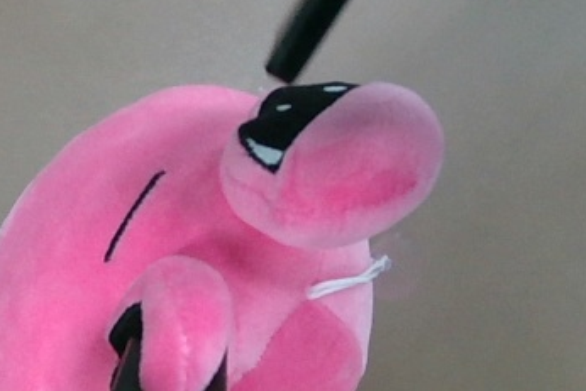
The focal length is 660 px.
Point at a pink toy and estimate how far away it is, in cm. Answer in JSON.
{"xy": [154, 222], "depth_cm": 17.9}
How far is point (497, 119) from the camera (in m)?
0.68
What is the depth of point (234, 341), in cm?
16.7
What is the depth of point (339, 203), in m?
0.14
